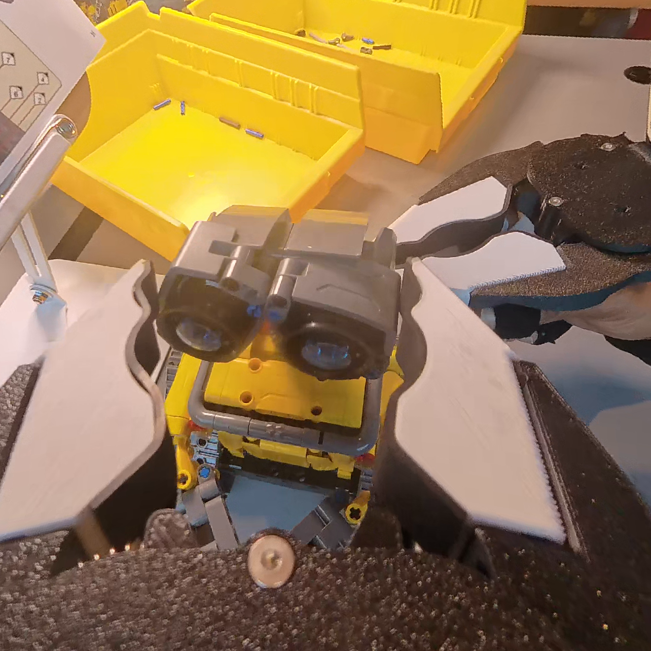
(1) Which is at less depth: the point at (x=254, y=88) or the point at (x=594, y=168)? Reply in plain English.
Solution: The point at (x=594, y=168).
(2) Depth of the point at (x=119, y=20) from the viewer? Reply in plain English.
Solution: Around 0.392 metres.
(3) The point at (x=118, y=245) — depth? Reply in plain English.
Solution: About 0.375 metres.
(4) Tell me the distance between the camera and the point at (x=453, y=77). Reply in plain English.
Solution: It's roughly 0.491 metres from the lens.
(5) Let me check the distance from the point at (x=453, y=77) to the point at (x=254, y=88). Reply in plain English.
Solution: That's roughly 0.246 metres.
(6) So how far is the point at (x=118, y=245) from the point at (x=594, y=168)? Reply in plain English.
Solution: Somewhere around 0.371 metres.
